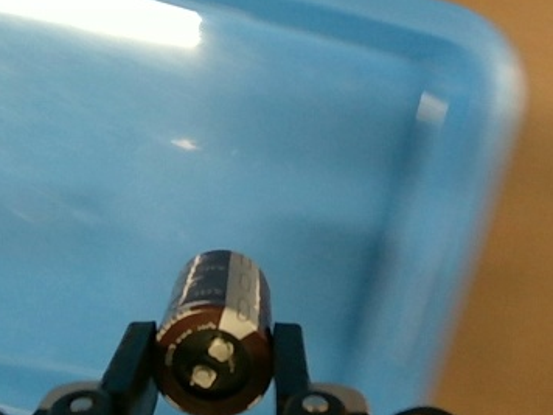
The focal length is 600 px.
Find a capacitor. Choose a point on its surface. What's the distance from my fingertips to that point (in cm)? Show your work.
Where the fingertips would meet: at (212, 380), depth: about 16.4 cm
Capacitor: at (213, 330), depth: about 14.2 cm
Forward = object depth - fingertip depth = 14.2 - 16.4 = -2.2 cm
Right of the fingertips: about 0.2 cm
Down from the fingertips: about -2.0 cm
Straight-line distance = sqrt(forward^2 + right^2 + down^2) = sqrt((-2.2)^2 + 0.2^2 + (-2.0)^2) = 3.0 cm
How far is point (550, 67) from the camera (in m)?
0.271
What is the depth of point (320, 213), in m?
0.281
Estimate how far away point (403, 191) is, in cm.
27.6
